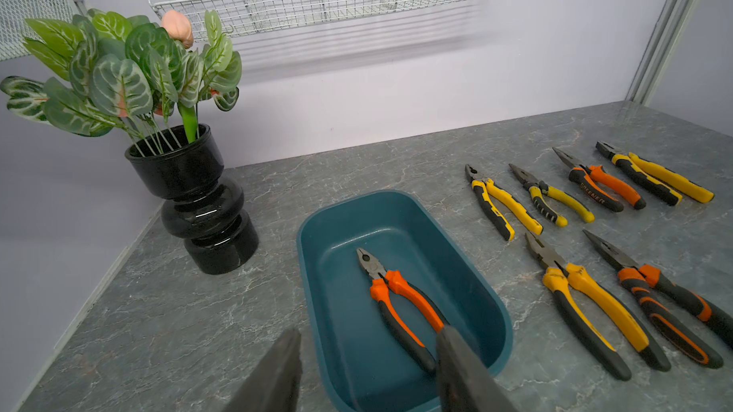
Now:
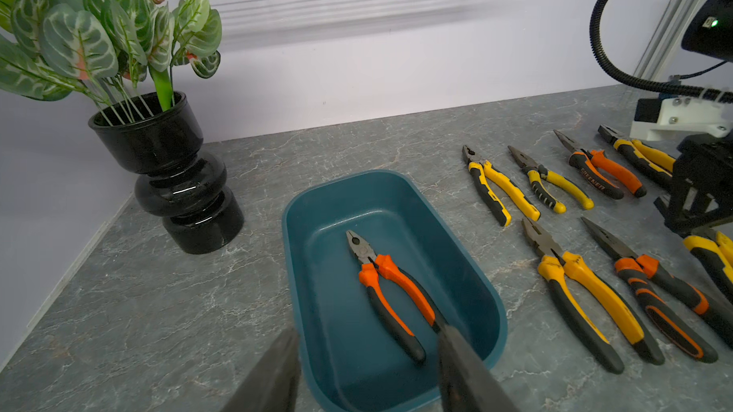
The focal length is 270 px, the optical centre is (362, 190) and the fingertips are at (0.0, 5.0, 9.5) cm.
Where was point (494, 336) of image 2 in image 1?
[500, 345]
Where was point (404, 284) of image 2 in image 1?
[413, 297]
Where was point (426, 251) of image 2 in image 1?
[434, 267]
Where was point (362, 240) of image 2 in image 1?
[372, 257]
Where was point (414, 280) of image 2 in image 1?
[423, 294]
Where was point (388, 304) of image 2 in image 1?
[399, 318]
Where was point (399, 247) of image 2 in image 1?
[408, 262]
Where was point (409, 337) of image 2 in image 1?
[420, 348]
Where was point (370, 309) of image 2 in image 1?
[382, 322]
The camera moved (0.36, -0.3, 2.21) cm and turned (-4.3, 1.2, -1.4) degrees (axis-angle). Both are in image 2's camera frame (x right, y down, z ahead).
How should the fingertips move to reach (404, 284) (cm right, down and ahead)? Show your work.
In image 1: (413, 297)
Lens distortion: small
With the camera's turn undone = (413, 297) rotated by (4.3, -1.2, 1.4) degrees = (404, 275)
Disparity in y = 275 - 284 = -9 px, too small to triangulate
Depth by eye ≈ 29.5 cm
Right of the camera ≈ 4.5 cm
Down from the camera ≈ 9.6 cm
Offset = (right, down, depth) - fingertips = (4.5, 9.6, 29.5) - (0.0, 5.0, 9.5) = (4.5, 4.6, 20.0) cm
Would closing now pinch that exact spot? no
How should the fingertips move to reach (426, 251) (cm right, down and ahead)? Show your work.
In image 1: (434, 267)
Lens distortion: small
With the camera's turn undone = (434, 267) rotated by (4.3, -1.2, 1.4) degrees = (425, 247)
Disparity in y = 247 - 251 = -4 px, too small to triangulate
Depth by eye ≈ 32.6 cm
Right of the camera ≈ 7.7 cm
Down from the camera ≈ 6.9 cm
Offset = (right, down, depth) - fingertips = (7.7, 6.9, 32.6) - (0.0, 5.0, 9.5) = (7.7, 1.9, 23.1) cm
Would closing now pinch that exact spot? no
